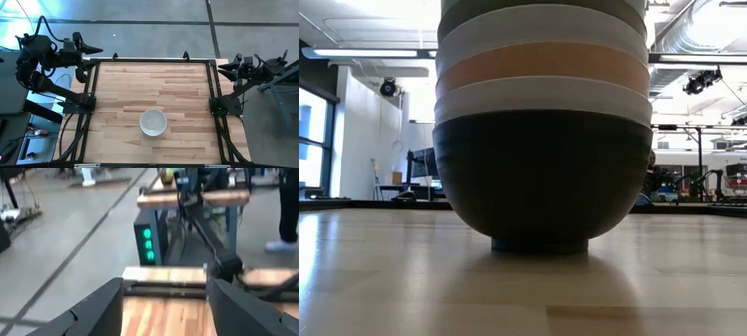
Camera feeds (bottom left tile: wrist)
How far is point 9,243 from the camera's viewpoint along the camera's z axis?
11.801 ft

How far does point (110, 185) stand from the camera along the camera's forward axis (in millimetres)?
5582

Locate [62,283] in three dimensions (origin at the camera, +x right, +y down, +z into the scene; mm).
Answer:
(-888, 317, 2674)

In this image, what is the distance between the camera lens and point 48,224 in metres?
4.12

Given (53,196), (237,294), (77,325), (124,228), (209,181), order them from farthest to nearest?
(53,196) > (124,228) > (209,181) > (237,294) > (77,325)

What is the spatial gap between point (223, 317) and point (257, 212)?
11.672ft

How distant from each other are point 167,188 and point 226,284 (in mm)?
2051

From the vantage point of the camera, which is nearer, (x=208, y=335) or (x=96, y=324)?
(x=96, y=324)

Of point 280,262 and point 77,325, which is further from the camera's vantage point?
point 280,262

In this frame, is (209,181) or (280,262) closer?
(209,181)

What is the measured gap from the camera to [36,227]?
4073mm

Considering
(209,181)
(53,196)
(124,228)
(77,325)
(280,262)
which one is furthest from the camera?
(53,196)

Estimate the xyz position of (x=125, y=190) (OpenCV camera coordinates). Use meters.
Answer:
(-0.472, -1.226, 5.159)

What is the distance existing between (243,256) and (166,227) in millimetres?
813

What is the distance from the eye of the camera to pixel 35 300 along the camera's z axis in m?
2.48

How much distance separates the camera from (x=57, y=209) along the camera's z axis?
4.67 metres

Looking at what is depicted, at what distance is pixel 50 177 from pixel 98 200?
2.35 meters

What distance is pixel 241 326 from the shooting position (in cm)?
8.1

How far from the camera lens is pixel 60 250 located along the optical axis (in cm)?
331.6

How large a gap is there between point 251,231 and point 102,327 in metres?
3.10

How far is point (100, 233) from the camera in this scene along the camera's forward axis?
3.60 meters

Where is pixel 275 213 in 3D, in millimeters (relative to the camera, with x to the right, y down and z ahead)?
(1575, -492, 3262)

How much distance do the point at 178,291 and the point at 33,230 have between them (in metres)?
3.59
